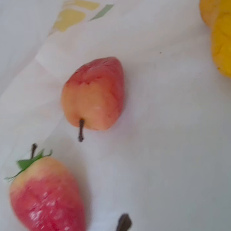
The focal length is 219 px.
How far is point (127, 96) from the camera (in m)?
0.206
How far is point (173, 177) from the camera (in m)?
0.166
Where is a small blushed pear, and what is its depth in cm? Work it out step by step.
Location: (93, 96)
Endpoints: (93, 60), (93, 130)
Size in pixels = 130 − 60 = 70 px
True size ≈ 5.6 cm
Distance from the camera = focal length × true size / size in pixels = 219 × 5.6 / 70 = 17.5 cm
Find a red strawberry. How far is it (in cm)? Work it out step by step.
Location: (48, 207)
Endpoints: (25, 226), (78, 186)
Size in pixels = √((78 − 25)² + (226 − 186)²) = 66 px
True size ≈ 4.9 cm
Distance from the camera = focal length × true size / size in pixels = 219 × 4.9 / 66 = 16.3 cm
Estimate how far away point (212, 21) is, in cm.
15.5
